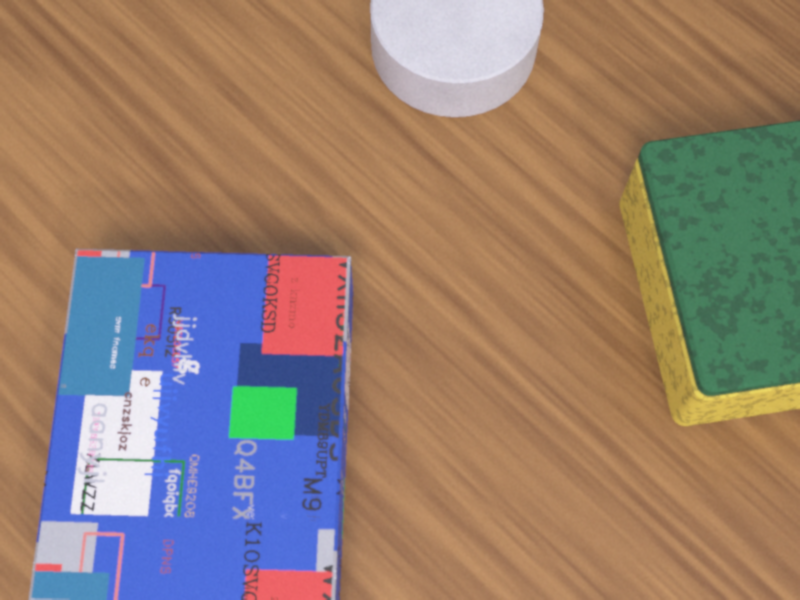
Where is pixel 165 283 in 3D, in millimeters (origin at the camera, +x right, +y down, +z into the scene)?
(-61, -4, 313)

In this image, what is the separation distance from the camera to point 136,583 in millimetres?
285

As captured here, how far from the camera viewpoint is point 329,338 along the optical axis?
1.009ft

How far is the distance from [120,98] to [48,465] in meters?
0.12

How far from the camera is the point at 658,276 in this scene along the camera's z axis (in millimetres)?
321

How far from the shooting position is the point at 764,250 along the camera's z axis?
31.0 cm

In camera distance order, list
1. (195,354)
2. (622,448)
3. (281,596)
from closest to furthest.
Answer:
(281,596) < (195,354) < (622,448)

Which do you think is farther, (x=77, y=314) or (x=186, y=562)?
(x=77, y=314)

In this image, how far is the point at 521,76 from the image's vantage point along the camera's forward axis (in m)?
0.36

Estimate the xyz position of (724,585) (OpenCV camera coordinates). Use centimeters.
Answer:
(8.4, 7.4, 31.4)

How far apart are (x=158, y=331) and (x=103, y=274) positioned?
22 millimetres

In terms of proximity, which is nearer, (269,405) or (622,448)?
(269,405)

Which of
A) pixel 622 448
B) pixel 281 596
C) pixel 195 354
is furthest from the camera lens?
pixel 622 448

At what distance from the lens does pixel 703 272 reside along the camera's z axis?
30.8 centimetres

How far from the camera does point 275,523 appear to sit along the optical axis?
0.29 metres

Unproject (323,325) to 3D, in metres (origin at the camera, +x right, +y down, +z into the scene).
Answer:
(-0.020, 0.007, 0.309)

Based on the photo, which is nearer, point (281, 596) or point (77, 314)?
point (281, 596)

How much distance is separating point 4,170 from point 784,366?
0.741ft

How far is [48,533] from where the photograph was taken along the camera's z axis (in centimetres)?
28.9

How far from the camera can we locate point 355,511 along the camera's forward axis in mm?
320

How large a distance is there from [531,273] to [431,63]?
0.219 ft

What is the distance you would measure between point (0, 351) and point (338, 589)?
11.7cm

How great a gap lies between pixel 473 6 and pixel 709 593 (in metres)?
0.18
